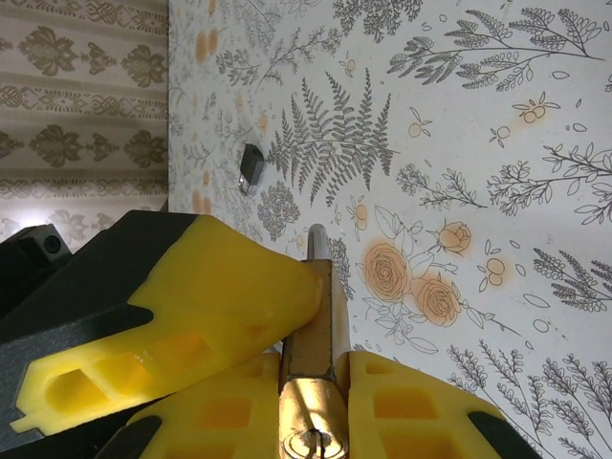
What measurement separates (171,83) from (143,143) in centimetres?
14.8

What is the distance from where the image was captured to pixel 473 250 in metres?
0.19

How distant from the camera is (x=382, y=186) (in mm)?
238

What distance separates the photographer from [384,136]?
233 mm

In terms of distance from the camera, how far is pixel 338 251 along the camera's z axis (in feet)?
0.92

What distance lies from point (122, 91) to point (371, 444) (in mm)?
714

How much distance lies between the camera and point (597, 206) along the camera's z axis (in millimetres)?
146

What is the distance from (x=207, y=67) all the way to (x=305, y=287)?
0.44 m

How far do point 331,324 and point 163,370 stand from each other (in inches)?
1.46

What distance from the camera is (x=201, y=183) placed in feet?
1.67

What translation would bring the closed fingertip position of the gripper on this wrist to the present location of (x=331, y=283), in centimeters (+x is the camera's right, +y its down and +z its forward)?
(0.4, -2.2, 0.0)

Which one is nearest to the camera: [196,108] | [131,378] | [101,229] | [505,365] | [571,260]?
[131,378]

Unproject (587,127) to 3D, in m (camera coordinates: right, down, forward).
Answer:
(0.110, -0.040, 0.146)

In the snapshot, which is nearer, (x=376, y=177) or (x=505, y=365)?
(x=505, y=365)

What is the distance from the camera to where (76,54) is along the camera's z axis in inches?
22.83

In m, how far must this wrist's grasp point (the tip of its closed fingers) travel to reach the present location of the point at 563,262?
0.13

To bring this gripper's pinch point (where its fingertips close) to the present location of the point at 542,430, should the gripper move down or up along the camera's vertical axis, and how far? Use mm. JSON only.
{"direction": "down", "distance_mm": 57}

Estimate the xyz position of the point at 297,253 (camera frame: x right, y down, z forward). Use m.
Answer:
(-0.010, 0.021, 0.326)

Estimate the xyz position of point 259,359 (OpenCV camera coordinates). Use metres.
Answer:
(-0.011, 0.029, 0.084)

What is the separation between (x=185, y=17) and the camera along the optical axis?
0.51 metres

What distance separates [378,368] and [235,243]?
1.72 inches

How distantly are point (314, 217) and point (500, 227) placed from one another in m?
0.15

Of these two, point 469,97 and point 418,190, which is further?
point 418,190

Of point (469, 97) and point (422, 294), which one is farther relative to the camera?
point (422, 294)

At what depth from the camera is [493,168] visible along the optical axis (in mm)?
178

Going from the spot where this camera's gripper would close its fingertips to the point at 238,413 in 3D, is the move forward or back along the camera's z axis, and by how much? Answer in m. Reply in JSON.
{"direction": "back", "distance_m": 0.025}

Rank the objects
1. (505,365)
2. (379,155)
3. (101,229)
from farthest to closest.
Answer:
(101,229) > (379,155) > (505,365)
